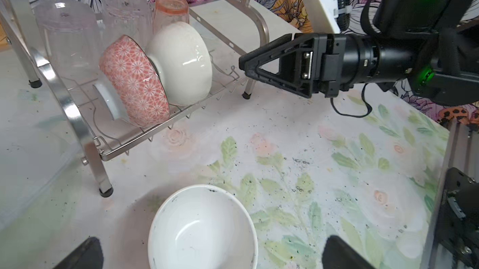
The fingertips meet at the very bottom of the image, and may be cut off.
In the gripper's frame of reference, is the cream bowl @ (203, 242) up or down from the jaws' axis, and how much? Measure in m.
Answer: Move 0.173 m down.
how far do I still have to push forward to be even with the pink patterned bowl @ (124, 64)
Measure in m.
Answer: About 0.188 m, forward only.
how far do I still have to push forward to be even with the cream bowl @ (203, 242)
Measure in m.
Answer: About 0.135 m, forward only.
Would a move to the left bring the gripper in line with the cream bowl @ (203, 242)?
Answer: yes
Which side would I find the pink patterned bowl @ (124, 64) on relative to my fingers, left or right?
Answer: I'm going with left.
